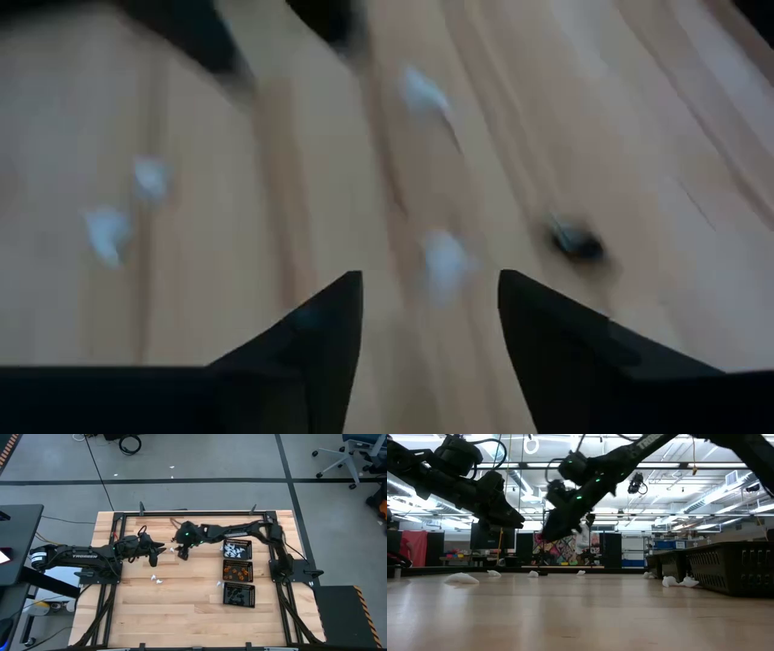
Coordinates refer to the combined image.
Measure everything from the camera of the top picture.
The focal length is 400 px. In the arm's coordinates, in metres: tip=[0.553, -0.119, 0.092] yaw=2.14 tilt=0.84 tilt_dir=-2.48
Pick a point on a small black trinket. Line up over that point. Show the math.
Small black trinket: pixel (578, 241)
Spot straight below the gripper: (430, 341)
Gap right in the picture ≈ 0.078 m
Gap up in the picture ≈ 0.048 m
Picture right, in the arm's axes = (cos(yaw), sin(yaw)) = (cos(2.14), sin(2.14)) = (-0.539, 0.842)
Picture up, in the arm's axes = (-sin(yaw), cos(yaw)) = (-0.842, -0.539)
Move = gap right * picture right + gap up * picture up = 0.078 * (-0.539, 0.842) + 0.048 * (-0.842, -0.539) = (-0.082, 0.040) m
Target = tip + move = (0.553, -0.119) + (-0.082, 0.040) = (0.471, -0.079) m
Distance to move = sqrt((-0.082)^2 + 0.040^2) = 0.091 m
Lined up to begin with (within 0.02 m)? 0.091 >= 0.02, so no
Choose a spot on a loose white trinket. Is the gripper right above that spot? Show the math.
Loose white trinket: pixel (444, 260)
Spot straight below the gripper: (430, 341)
Gap right in the picture ≈ 0.009 m
Gap up in the picture ≈ 0.040 m
Picture right, in the arm's axes = (cos(yaw), sin(yaw)) = (cos(2.14), sin(2.14)) = (-0.539, 0.842)
Picture up, in the arm's axes = (-sin(yaw), cos(yaw)) = (-0.842, -0.539)
Move = gap right * picture right + gap up * picture up = 0.009 * (-0.539, 0.842) + 0.040 * (-0.842, -0.539) = (-0.039, -0.014) m
Target = tip + move = (0.553, -0.119) + (-0.039, -0.014) = (0.514, -0.133) m
Distance to move = sqrt((-0.039)^2 + (-0.014)^2) = 0.041 m
Lined up (within 0.02 m)? 0.041 >= 0.02, so no
